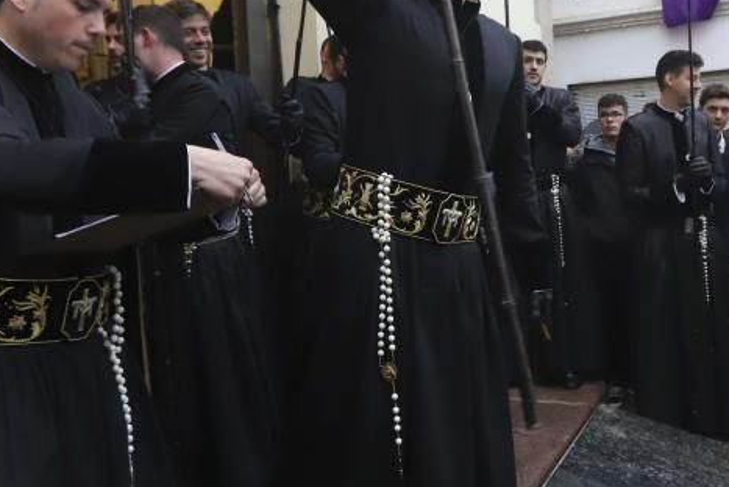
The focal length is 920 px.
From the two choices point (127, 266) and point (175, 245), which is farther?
point (175, 245)

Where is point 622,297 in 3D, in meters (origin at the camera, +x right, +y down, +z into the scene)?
(1.59, 0.33, 5.54)

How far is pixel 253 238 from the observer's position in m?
4.30

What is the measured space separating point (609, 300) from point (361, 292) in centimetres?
340

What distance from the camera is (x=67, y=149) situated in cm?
159

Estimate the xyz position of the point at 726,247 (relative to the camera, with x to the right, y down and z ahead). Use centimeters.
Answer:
(210, 2, 513)

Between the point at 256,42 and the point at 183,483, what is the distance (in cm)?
231

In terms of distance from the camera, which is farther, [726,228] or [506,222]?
[726,228]

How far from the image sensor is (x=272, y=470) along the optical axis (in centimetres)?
271

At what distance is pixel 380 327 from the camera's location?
98.0 inches

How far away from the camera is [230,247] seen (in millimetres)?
3665

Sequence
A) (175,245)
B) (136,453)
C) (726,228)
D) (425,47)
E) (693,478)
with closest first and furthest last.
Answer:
(136,453), (425,47), (175,245), (693,478), (726,228)

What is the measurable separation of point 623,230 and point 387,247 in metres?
3.40

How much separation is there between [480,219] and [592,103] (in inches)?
515

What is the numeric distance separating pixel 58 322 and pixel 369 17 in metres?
1.17

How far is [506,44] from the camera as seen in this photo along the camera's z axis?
108 inches

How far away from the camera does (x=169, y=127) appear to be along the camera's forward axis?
3.43m

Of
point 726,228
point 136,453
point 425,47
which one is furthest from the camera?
point 726,228

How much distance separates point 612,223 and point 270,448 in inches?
114

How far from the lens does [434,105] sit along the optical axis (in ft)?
8.27

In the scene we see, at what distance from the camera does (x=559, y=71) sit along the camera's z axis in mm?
15333

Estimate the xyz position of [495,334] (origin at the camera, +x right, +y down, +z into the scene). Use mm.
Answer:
(391, 268, 2708)

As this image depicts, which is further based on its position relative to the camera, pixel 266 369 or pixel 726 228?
pixel 726 228
